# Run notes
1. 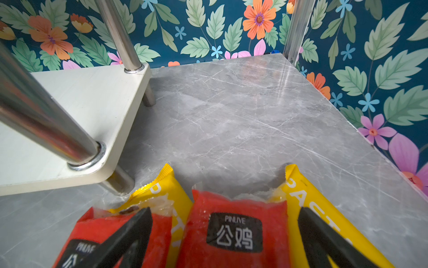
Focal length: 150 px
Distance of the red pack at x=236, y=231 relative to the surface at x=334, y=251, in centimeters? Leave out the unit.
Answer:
6.4
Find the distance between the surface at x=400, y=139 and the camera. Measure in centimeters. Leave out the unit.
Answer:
23.7
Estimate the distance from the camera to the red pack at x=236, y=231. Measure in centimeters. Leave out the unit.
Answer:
11.1
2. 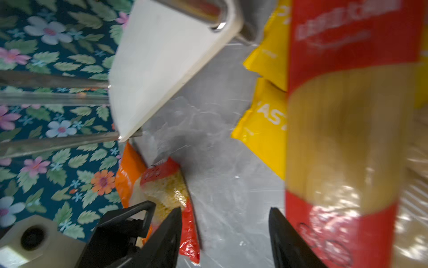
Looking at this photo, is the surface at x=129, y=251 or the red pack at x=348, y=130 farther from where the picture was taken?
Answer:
surface at x=129, y=251
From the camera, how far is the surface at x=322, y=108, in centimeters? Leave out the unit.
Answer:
12.4
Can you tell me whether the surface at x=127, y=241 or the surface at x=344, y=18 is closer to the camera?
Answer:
surface at x=344, y=18
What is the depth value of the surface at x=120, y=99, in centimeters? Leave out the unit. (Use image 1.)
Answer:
19.2
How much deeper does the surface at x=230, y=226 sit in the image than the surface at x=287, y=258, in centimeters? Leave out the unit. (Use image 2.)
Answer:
21.2
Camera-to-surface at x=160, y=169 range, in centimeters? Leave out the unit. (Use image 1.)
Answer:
20.0
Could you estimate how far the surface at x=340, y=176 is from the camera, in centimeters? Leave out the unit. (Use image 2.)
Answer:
12.1
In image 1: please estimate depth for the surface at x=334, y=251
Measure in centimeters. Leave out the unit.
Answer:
6.4
